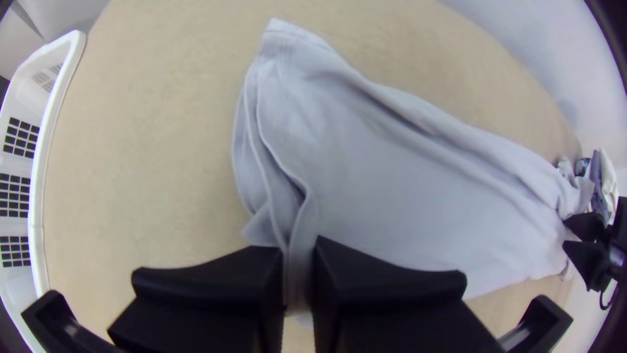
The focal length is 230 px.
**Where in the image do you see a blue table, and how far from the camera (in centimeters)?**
not in frame

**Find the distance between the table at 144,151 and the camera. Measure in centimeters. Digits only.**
13.1

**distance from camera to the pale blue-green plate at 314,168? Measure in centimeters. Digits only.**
can't see any pale blue-green plate

